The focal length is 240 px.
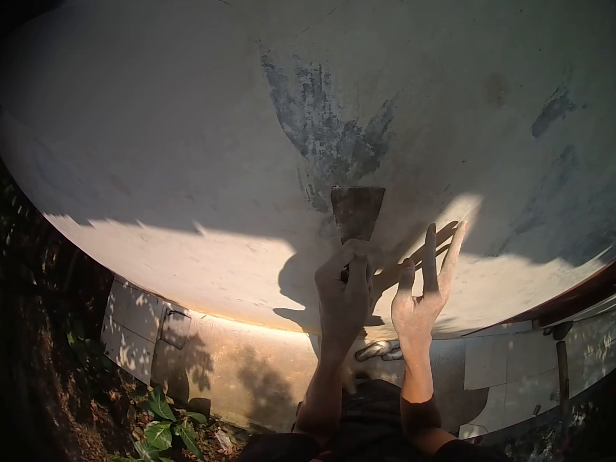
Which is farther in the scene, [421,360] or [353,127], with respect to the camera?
[421,360]

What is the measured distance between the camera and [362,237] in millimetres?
246

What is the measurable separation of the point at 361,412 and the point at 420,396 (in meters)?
0.192

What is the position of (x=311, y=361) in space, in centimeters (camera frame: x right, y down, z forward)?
(0.2, 88.1, 142.8)

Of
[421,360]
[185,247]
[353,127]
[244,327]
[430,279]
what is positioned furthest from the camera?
[244,327]

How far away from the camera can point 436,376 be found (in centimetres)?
119.9

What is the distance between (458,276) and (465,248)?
4.41 inches

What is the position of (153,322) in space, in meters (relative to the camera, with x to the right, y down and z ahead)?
(-1.395, 0.775, 1.643)

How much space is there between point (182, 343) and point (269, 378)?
769mm

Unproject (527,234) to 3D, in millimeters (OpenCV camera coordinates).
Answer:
(318, 2, 235)

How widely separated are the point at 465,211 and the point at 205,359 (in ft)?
6.074

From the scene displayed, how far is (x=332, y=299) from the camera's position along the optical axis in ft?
0.762

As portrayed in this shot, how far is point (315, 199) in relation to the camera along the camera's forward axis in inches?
10.58

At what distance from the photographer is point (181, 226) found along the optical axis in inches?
14.79

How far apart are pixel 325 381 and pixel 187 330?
5.786ft

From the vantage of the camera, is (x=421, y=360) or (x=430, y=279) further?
(x=421, y=360)

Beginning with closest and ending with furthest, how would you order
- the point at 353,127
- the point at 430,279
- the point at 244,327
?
the point at 353,127 < the point at 430,279 < the point at 244,327

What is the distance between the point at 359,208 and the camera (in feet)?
0.796

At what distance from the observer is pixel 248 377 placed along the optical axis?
1381mm

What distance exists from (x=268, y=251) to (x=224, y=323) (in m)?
1.455

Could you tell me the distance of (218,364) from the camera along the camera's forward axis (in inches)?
56.83

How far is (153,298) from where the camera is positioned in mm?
1744
